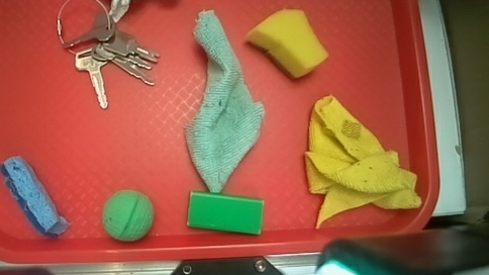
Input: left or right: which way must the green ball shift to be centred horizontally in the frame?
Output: right
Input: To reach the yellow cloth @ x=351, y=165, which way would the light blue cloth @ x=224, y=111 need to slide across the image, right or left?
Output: right
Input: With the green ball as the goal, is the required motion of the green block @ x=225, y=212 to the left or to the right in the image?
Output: left
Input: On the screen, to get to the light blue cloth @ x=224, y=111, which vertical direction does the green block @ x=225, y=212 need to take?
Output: up
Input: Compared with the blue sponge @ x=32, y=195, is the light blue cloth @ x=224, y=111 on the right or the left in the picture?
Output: right
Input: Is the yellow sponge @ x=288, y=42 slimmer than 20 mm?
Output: No.
